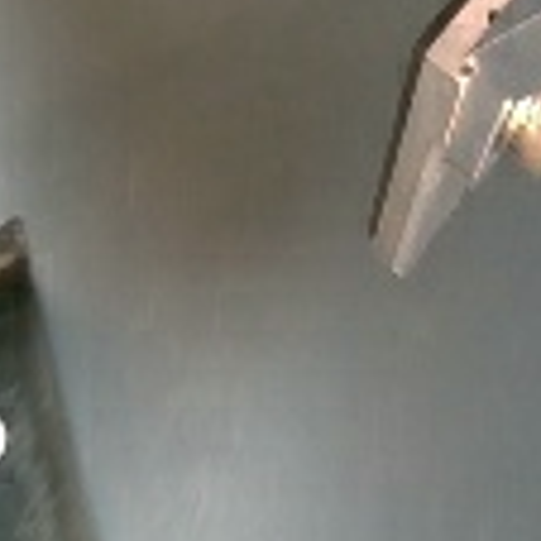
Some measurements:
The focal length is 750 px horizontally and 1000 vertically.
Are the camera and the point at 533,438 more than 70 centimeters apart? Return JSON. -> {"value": false}
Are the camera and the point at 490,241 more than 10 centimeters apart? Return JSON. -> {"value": true}
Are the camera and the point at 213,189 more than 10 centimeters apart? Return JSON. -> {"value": true}
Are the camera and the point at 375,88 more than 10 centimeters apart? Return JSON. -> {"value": true}
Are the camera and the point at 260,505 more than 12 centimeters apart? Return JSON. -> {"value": true}
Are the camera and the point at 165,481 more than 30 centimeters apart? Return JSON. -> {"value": false}
